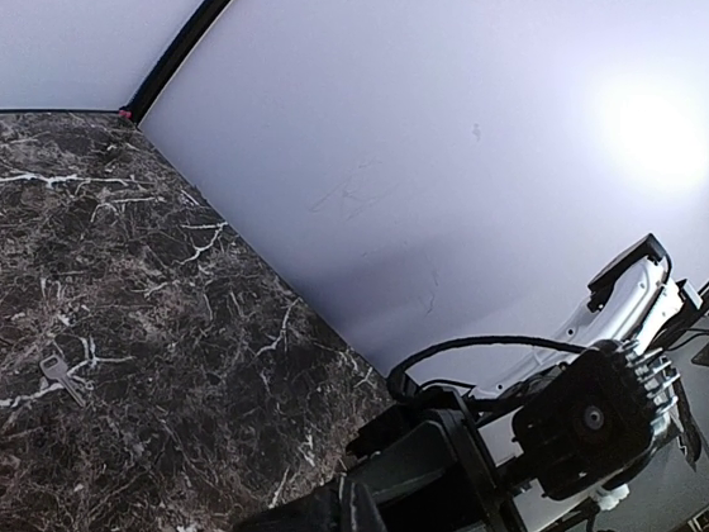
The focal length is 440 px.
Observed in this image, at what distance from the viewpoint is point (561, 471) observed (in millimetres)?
114

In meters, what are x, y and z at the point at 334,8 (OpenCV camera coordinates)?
(-0.028, -0.438, 0.651)

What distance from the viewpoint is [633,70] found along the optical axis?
574 mm

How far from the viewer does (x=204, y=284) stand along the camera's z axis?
0.54 m

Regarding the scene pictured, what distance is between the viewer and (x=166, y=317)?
1.466 feet

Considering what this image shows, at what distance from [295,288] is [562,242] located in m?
0.48

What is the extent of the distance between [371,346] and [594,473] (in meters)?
0.69

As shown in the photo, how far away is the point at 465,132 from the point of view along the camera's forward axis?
664 millimetres

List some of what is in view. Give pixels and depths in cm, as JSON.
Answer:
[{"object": "pale key", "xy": [57, 374], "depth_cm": 29.2}]

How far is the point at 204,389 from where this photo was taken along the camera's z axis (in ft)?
1.36

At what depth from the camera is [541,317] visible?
710 millimetres

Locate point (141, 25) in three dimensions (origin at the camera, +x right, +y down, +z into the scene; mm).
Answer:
(-346, -398, 581)

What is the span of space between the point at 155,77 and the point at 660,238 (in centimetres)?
96.8

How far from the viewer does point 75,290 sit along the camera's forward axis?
367 mm

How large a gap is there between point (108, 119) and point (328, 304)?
0.51m

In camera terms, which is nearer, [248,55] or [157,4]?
[157,4]

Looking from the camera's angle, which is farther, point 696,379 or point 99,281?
point 696,379

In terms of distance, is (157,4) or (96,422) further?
(157,4)
